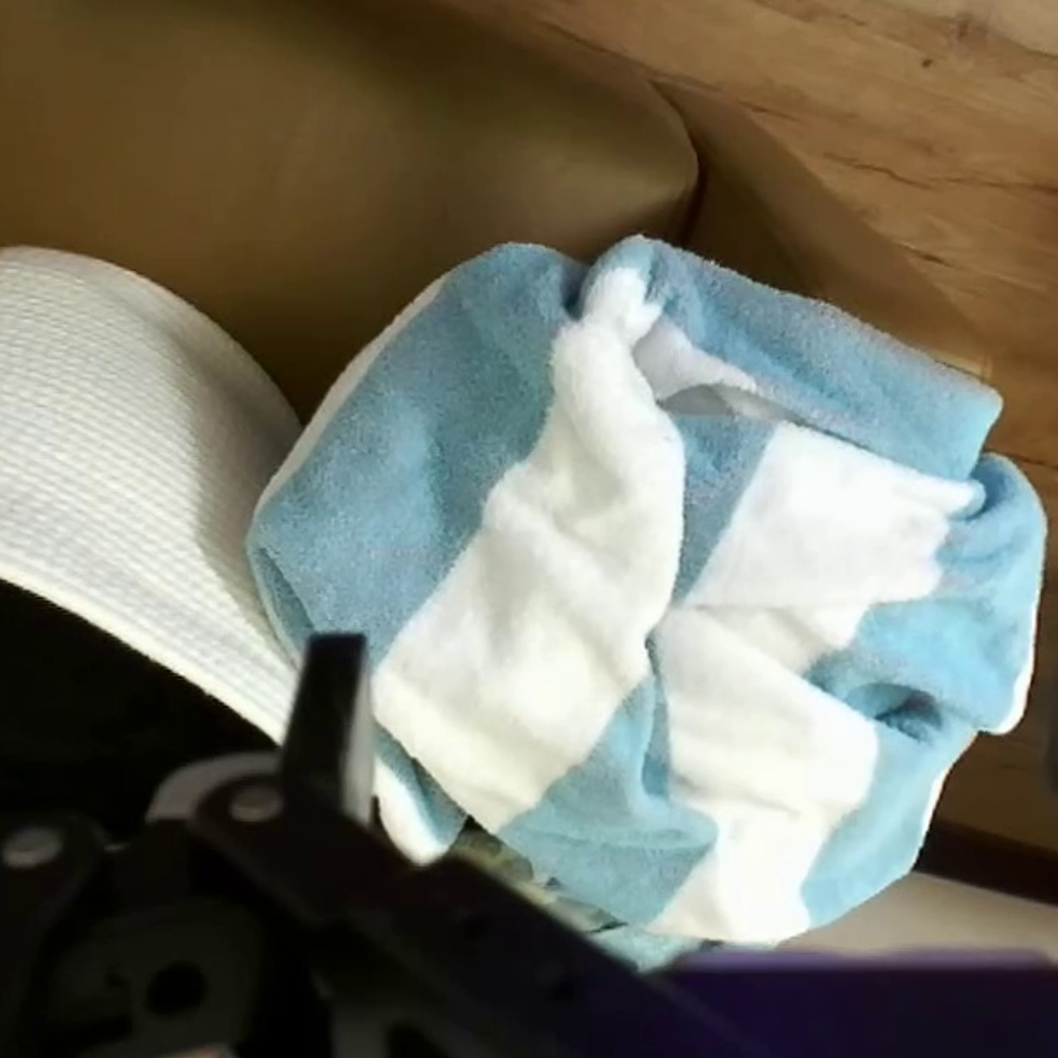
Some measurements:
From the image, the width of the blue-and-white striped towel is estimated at 369 millimetres.
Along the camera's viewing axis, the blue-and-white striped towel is 534 millimetres out.
